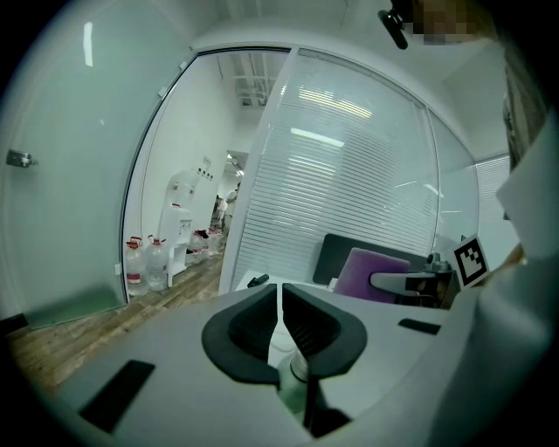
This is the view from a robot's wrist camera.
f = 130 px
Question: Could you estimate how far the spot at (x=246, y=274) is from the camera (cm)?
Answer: 54.2 centimetres

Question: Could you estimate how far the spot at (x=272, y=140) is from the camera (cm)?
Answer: 61.3 centimetres

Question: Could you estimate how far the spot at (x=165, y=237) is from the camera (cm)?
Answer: 131.9 centimetres

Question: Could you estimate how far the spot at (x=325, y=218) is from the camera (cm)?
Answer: 62.3 centimetres

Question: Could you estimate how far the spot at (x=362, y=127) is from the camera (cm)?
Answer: 61.7 centimetres

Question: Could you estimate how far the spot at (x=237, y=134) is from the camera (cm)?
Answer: 258.7 centimetres

